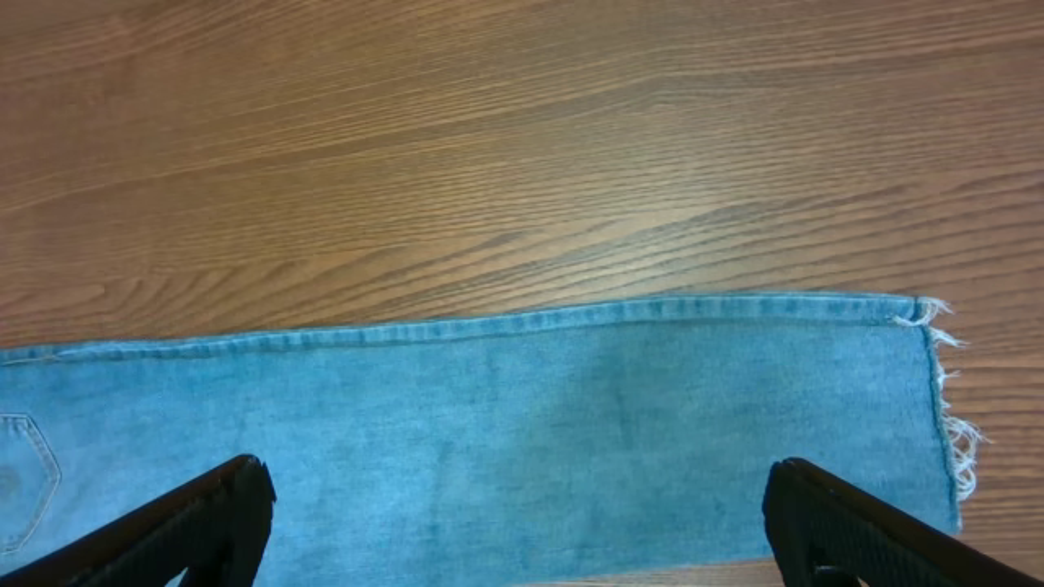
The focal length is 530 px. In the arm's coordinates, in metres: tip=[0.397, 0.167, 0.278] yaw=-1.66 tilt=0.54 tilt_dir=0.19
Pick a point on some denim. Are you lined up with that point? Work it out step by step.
Denim: at (542, 445)
Spot straight below the gripper: (585, 376)
Error right in the image ≈ -0.031 m
Error up in the image ≈ -0.050 m
Image right, in the arm's axes = (cos(yaw), sin(yaw)) = (cos(-1.66), sin(-1.66)) = (-0.089, -0.996)
Image up, in the arm's axes = (-sin(yaw), cos(yaw)) = (0.996, -0.089)
Move = error right * image right + error up * image up = -0.031 * (-0.089, -0.996) + (-0.050) * (0.996, -0.089) = (-0.047, 0.035) m
Goal = tip + move = (0.397, 0.167) + (-0.047, 0.035) = (0.350, 0.202) m
Length of the move = sqrt((-0.047)^2 + 0.035^2) = 0.059 m
Lined up (within 0.02 m)? 0.059 >= 0.02, so no
